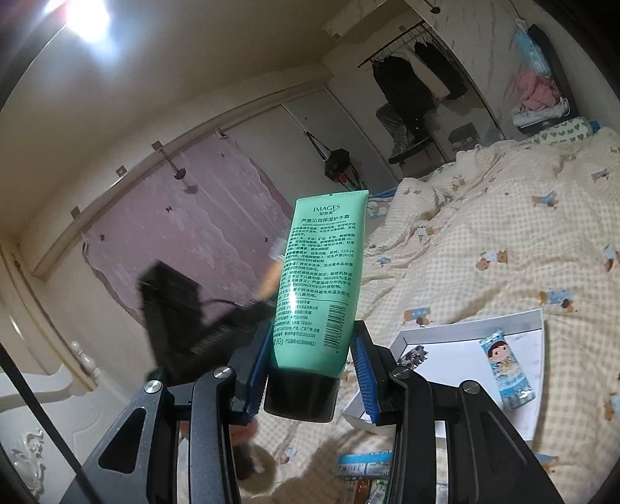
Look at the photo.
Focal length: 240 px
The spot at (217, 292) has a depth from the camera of 4.9 ft.
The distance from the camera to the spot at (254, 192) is 5.5 ft.
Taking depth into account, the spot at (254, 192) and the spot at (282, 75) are 4.2 ft apart.
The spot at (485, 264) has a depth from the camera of 1.3 ft.
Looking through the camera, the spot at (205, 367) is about 0.5 ft away.
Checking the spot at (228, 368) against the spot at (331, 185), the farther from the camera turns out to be the spot at (331, 185).
